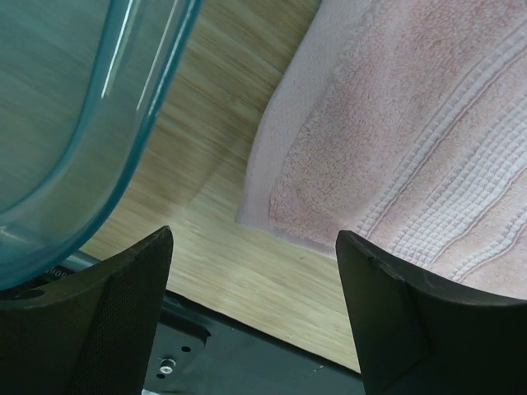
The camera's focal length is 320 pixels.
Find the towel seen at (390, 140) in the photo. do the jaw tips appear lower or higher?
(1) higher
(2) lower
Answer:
(2) lower
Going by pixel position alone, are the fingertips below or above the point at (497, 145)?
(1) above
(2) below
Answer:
(2) below
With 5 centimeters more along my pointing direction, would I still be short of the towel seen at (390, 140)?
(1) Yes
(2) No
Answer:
(2) No
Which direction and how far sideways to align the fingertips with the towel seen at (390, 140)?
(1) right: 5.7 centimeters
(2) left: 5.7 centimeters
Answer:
(1) right: 5.7 centimeters
